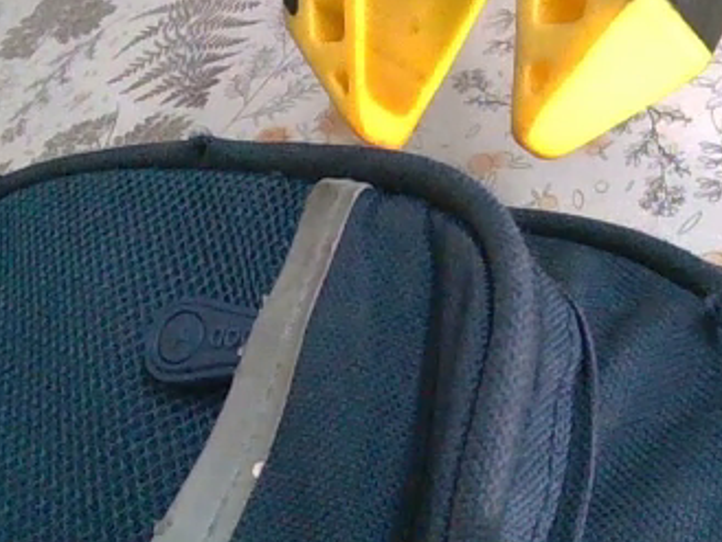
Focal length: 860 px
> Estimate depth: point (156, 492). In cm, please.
Estimated at 11.6 cm.
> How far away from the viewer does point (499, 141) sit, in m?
Estimated at 0.382 m.
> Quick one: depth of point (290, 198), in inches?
Point (290, 198) sits about 5.3 in away.
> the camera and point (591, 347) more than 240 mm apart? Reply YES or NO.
NO
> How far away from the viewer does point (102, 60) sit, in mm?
Point (102, 60) sits about 560 mm away.
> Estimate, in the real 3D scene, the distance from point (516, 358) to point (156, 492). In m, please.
Just about 0.055 m.
